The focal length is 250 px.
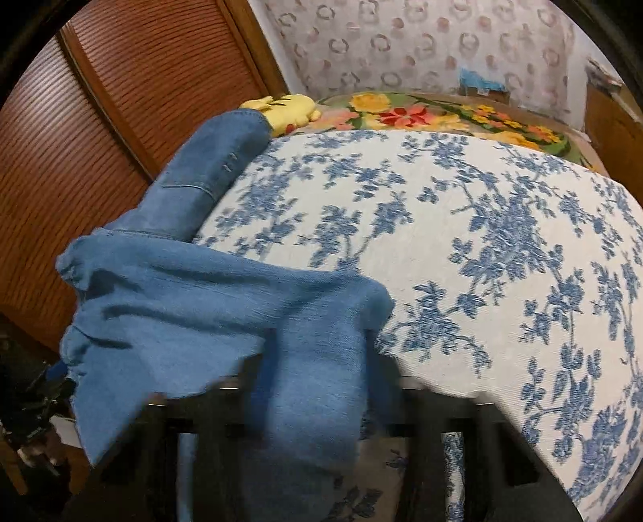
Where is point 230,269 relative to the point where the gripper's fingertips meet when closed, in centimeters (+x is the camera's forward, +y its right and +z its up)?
(3.5, -6.2, 4.0)

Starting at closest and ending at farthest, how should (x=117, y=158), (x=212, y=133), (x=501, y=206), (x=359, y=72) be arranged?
(x=501, y=206) < (x=212, y=133) < (x=117, y=158) < (x=359, y=72)

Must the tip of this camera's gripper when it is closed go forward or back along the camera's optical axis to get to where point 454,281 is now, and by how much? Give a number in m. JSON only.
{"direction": "forward", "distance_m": 0.030}

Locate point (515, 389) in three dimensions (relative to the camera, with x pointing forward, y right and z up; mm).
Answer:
(103, 110, -66)

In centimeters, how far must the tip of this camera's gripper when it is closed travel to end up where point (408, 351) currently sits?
5.0

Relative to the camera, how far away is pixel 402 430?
6.7 centimetres

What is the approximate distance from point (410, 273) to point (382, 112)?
99.0cm

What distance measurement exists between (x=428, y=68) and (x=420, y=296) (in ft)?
5.961

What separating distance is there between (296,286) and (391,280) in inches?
2.66

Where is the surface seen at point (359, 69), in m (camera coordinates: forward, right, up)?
(1.371, 0.271, 1.468)

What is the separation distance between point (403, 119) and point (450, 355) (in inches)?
38.14

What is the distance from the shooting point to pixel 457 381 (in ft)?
0.387

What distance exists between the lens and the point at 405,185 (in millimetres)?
228

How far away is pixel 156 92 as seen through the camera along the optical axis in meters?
0.547

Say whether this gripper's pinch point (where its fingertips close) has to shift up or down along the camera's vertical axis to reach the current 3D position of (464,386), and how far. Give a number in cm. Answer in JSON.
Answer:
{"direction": "down", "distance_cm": 2.5}

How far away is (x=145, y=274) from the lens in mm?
164

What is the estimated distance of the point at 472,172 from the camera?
0.200 meters

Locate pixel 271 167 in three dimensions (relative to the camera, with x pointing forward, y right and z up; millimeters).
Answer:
(301, -65, 137)

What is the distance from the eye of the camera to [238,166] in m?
0.292

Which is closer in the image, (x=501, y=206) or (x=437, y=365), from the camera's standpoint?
(x=437, y=365)

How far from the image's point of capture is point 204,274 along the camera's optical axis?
0.160 meters

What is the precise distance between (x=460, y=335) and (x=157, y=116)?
0.959 meters

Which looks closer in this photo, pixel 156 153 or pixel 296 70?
pixel 156 153

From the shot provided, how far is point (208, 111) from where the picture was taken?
0.753 m

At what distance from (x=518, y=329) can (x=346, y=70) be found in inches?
78.84

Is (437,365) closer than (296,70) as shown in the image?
Yes

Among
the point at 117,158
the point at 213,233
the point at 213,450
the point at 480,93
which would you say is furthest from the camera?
the point at 480,93
